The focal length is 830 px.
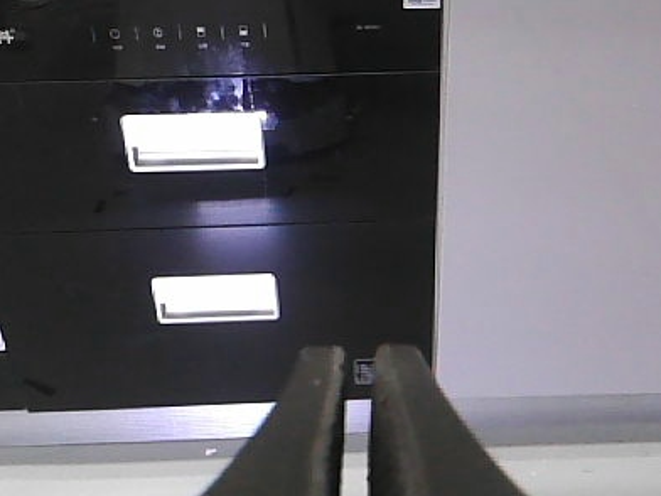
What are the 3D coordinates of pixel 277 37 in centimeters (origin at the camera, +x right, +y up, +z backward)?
(-5.8, 23.1, -91.5)

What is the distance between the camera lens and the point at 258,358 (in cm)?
119.1

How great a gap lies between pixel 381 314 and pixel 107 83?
465mm

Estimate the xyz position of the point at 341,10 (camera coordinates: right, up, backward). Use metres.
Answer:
(0.012, 0.256, -0.896)

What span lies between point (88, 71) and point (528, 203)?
540 millimetres

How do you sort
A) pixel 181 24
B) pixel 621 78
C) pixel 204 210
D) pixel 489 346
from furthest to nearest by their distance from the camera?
pixel 489 346
pixel 204 210
pixel 621 78
pixel 181 24

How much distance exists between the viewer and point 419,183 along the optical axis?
1.020 meters

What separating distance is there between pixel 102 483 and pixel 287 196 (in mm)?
547

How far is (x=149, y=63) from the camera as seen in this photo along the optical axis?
935mm

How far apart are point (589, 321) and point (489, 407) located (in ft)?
0.676

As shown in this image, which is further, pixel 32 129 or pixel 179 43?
pixel 32 129

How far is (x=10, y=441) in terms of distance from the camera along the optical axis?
128.9 cm

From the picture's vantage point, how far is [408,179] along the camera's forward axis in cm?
101.7

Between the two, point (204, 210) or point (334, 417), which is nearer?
point (334, 417)

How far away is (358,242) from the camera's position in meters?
1.073

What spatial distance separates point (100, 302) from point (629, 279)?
71.6 centimetres

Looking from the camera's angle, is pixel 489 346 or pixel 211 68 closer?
pixel 211 68

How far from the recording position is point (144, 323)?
1.152m

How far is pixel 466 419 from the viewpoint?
125.7 cm

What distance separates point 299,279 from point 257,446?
3.346 ft

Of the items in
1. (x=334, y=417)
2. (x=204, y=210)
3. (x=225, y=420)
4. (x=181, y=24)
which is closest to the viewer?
(x=334, y=417)

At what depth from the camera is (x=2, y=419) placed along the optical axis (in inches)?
49.70

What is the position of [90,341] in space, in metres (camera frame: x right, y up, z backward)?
(-0.326, -0.127, -1.173)
